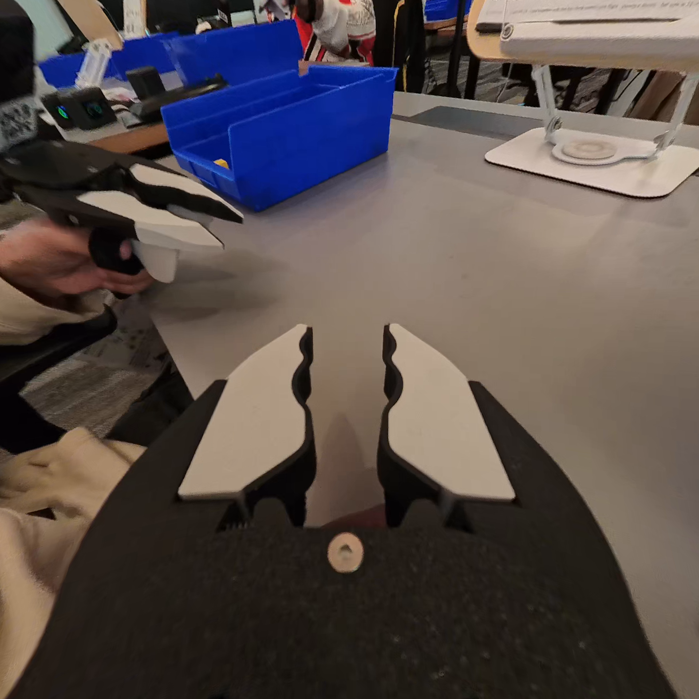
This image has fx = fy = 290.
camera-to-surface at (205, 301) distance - 291 mm
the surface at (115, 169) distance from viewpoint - 235 mm
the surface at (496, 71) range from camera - 3208 mm
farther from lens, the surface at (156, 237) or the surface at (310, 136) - The surface at (310, 136)
